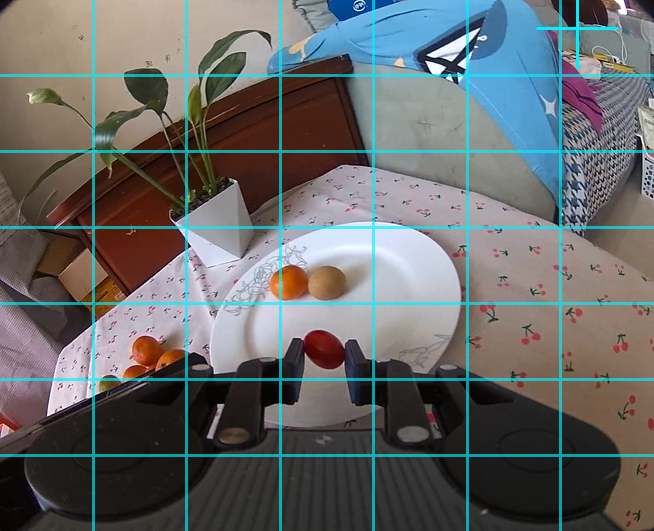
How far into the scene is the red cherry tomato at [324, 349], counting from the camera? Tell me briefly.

Around 13.1 cm.

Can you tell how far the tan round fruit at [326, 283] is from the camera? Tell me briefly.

Depth: 23.2 cm.

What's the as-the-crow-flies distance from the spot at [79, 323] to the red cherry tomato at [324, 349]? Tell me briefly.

Around 59.8 cm, point to point.

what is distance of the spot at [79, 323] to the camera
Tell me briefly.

The camera is 46.4 cm from the spot at [79, 323].

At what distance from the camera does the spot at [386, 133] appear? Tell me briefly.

That's 41.5 cm.

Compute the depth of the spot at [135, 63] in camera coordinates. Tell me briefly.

Estimated at 50.2 cm.

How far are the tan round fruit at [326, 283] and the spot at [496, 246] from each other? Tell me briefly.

Straight line: 14.6 cm.

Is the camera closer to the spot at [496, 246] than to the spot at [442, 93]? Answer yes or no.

Yes

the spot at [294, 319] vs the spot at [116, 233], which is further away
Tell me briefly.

The spot at [116, 233] is further.

